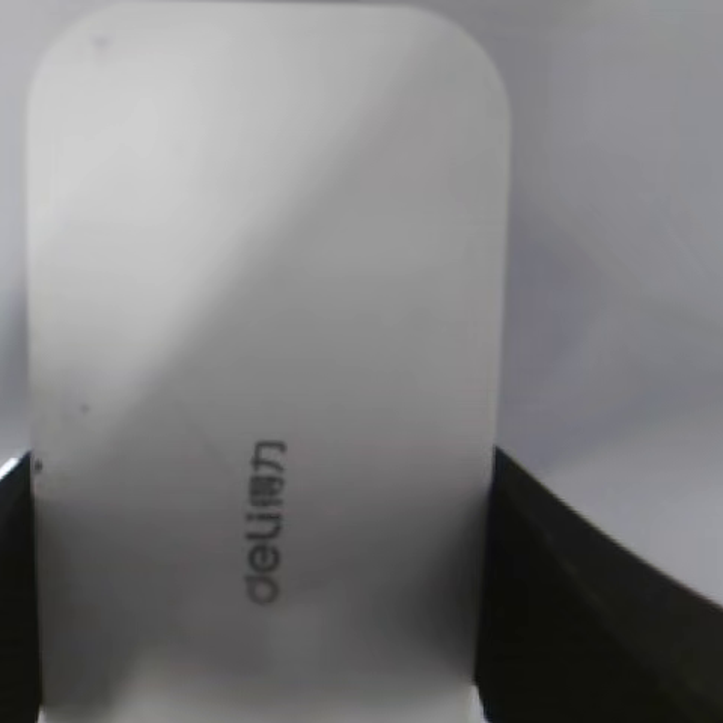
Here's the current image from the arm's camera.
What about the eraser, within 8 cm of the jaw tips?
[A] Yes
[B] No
[A] Yes
